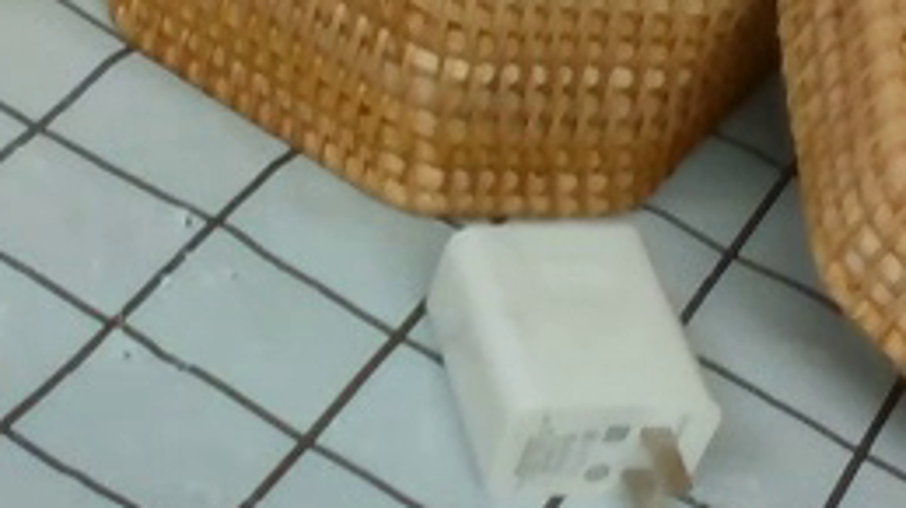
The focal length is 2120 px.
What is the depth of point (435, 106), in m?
0.466
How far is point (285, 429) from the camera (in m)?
0.433
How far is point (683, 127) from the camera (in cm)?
49.2
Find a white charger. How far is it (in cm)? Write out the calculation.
Location: (571, 359)
Opposite edges: (533, 224), (611, 485)
Apparent span = √((611 - 533)² + (485 - 224)²) = 272 px
Physical span ≈ 5.8 cm
Distance from the camera = focal length · physical span / apparent span = 2120 · 5.8 / 272 = 45.2 cm
